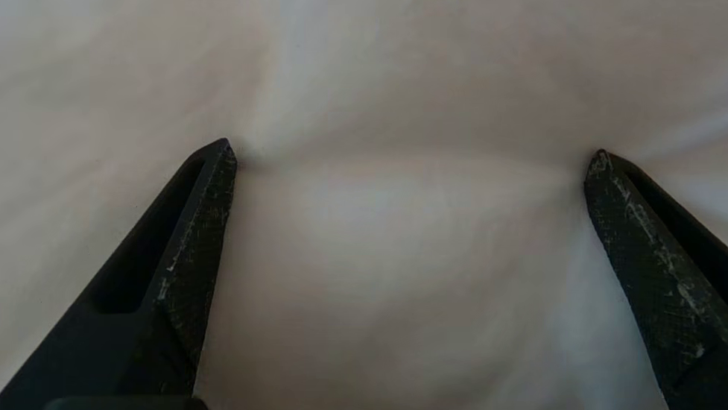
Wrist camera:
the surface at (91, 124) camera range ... 14.2 centimeters.
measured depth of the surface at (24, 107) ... 14.2 centimeters.
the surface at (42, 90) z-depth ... 14.3 centimeters.
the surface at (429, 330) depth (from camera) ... 12.5 centimeters.
